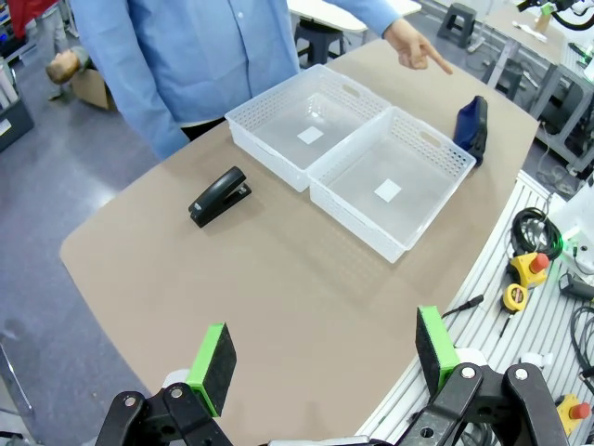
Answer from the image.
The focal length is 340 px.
- I want to know how far point (x=266, y=207) is from point (x=140, y=212). Answer in meters.
- 0.241 m
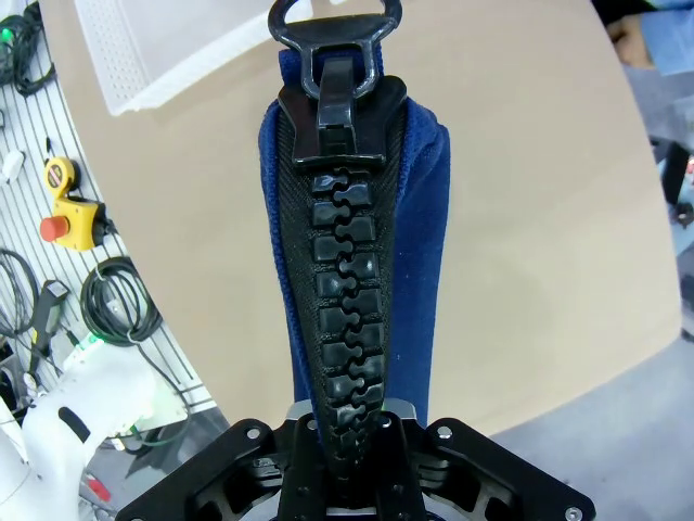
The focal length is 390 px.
- I want to know how far point (x=464, y=205) is from point (x=154, y=194). Answer in meters.
- 0.328 m
